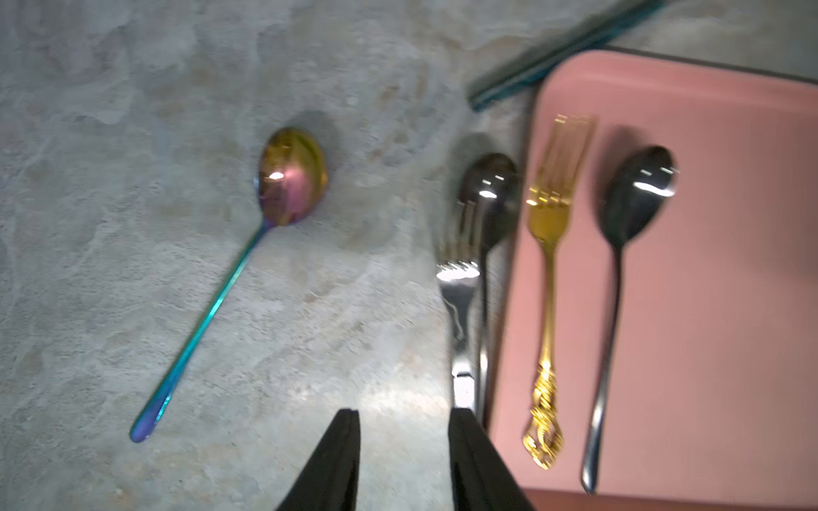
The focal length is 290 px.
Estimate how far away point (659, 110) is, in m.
0.174
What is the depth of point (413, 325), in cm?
18.3
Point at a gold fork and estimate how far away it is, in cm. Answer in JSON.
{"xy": [549, 192], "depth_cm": 17.5}
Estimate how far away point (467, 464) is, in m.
0.071
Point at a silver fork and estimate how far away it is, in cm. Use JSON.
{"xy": [458, 268], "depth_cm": 18.1}
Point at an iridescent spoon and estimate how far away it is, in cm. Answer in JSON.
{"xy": [291, 167], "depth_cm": 15.0}
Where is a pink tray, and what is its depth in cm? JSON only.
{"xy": [711, 426], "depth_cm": 19.6}
